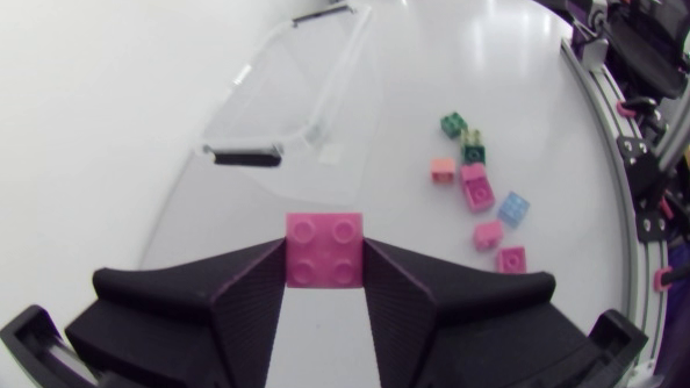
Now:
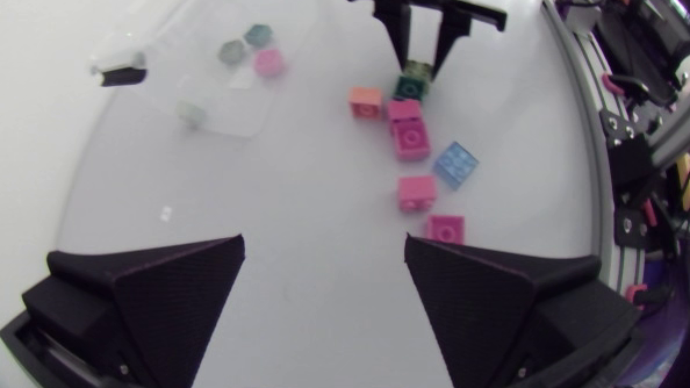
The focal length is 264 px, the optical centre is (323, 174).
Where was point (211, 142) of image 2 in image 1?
[311, 212]
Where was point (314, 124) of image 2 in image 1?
[401, 191]
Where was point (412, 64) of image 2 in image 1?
[467, 132]
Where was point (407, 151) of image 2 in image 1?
[478, 205]
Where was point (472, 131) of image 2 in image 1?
[521, 179]
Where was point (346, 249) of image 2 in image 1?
hidden
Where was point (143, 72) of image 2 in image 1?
[278, 159]
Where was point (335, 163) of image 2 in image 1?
[423, 221]
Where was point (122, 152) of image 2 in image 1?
[211, 221]
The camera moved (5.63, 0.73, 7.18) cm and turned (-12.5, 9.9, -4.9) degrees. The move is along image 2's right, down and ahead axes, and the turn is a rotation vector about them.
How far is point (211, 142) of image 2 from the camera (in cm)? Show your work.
Same point in image 1: (311, 212)
Lens distortion: too large to triangulate
Depth by eye ≈ 31.5 cm
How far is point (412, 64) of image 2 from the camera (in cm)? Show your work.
Same point in image 1: (467, 132)
Lens distortion: too large to triangulate
Depth by eye ≈ 26.7 cm
